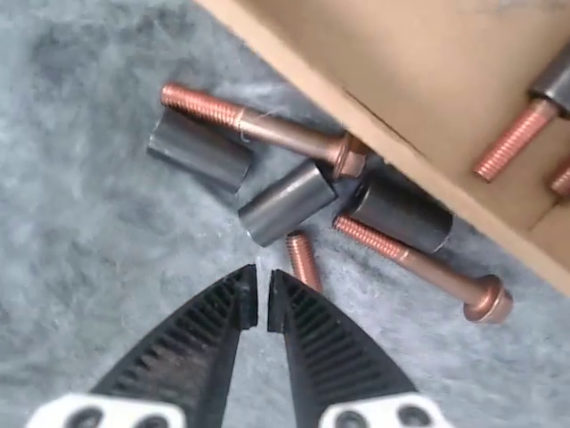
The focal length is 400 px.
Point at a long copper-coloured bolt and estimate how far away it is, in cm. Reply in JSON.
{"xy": [258, 129], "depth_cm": 14.0}
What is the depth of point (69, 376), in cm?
18.2
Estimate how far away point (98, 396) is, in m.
0.07
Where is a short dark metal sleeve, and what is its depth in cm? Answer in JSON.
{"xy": [287, 203], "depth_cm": 14.2}
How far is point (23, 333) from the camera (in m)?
0.18
